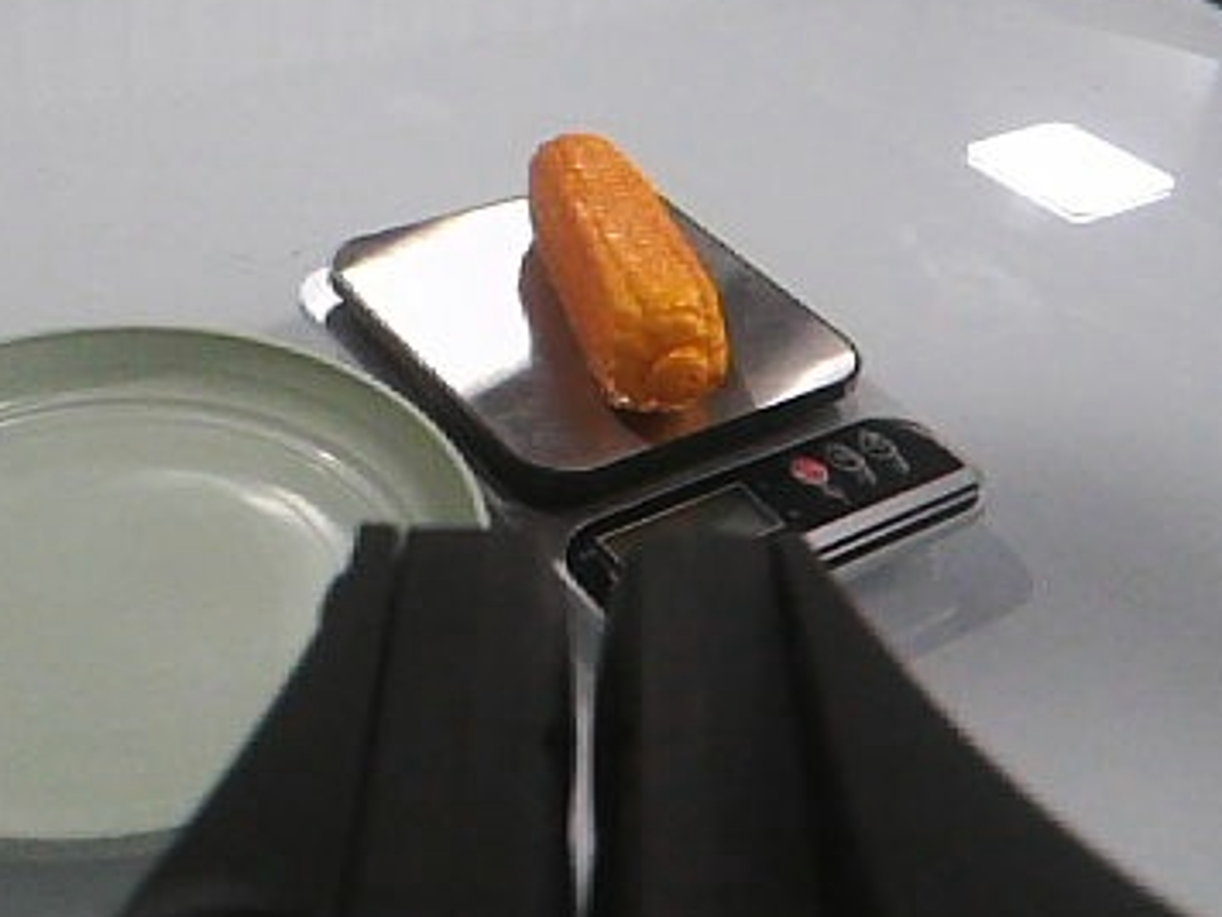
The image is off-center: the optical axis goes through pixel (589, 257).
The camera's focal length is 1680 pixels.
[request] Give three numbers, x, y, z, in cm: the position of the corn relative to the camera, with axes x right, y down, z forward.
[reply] (1.2, 0.7, 49.7)
